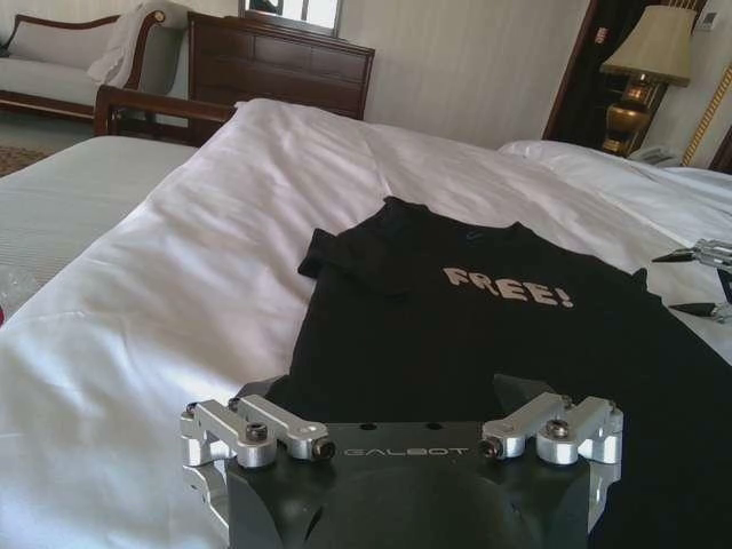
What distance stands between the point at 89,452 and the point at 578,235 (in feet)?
2.88

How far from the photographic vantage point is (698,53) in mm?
2341

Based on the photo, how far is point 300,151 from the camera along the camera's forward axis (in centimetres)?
103.9

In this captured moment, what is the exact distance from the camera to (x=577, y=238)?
2.848 ft

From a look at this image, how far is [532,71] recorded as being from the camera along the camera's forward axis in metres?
3.53

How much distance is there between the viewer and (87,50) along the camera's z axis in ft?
9.89

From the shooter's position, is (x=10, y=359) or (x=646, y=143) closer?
(x=10, y=359)

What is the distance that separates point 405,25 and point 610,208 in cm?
277.2

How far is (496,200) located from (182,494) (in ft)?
2.84

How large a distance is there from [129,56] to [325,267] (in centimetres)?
275.7

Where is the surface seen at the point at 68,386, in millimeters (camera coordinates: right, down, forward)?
(-188, 66, 281)

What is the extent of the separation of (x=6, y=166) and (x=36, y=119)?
3.534ft

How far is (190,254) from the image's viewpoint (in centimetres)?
47.5

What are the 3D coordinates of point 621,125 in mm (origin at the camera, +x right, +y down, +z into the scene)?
(1386, -849, 2447)

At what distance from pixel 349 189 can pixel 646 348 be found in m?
0.53

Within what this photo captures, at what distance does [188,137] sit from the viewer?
3.05 meters

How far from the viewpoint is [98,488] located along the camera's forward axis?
23.3cm

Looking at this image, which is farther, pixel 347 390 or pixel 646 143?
pixel 646 143

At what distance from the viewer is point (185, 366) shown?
315 mm

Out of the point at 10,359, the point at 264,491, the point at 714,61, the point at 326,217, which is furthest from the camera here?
the point at 714,61

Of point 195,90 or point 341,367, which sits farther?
point 195,90

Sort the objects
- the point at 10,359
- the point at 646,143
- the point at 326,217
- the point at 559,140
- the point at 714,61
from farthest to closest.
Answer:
the point at 559,140, the point at 646,143, the point at 714,61, the point at 326,217, the point at 10,359

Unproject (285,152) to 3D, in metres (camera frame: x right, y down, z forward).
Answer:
(-0.185, -0.286, 1.010)
